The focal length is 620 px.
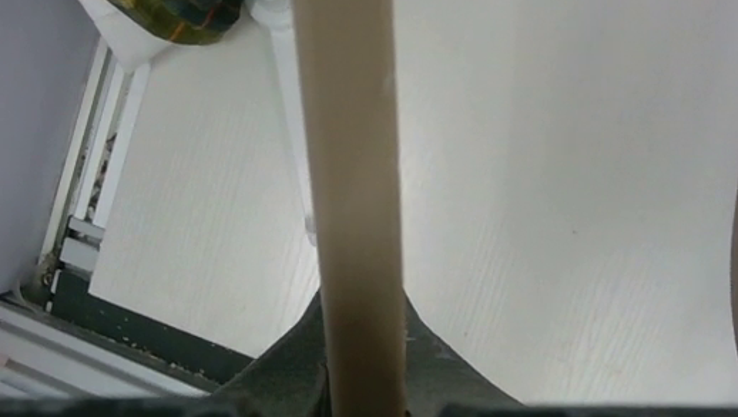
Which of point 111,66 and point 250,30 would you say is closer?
point 250,30

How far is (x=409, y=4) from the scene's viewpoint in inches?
17.58

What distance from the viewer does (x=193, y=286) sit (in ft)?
1.609

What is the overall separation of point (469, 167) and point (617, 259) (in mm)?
124

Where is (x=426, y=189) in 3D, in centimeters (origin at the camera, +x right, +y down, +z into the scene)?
(4.3, -1.4, 45.6)

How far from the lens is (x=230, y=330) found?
19.25 inches

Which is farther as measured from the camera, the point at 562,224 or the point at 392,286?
the point at 562,224

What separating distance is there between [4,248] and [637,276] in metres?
0.506

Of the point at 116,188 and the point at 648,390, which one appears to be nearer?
the point at 648,390

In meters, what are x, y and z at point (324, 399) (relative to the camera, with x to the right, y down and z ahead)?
(-0.006, 0.024, 0.076)

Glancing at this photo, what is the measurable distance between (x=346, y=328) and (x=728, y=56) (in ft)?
1.458

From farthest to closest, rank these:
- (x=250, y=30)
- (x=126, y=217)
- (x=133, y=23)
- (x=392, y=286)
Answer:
(x=126, y=217) → (x=250, y=30) → (x=133, y=23) → (x=392, y=286)

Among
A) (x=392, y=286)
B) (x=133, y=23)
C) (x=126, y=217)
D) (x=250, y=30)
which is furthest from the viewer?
(x=126, y=217)

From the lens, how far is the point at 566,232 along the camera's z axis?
44.3 cm

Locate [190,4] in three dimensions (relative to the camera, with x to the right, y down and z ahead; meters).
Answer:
(-0.115, -0.131, 0.395)

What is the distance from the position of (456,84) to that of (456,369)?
380mm

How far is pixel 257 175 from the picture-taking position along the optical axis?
47.3 cm

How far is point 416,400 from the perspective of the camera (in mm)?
75

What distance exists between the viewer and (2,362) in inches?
20.55

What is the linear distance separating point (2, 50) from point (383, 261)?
477 millimetres

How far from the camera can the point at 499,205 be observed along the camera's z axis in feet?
1.472

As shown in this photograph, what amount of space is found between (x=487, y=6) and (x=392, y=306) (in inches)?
16.19

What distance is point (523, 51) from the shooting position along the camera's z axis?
43.7 cm
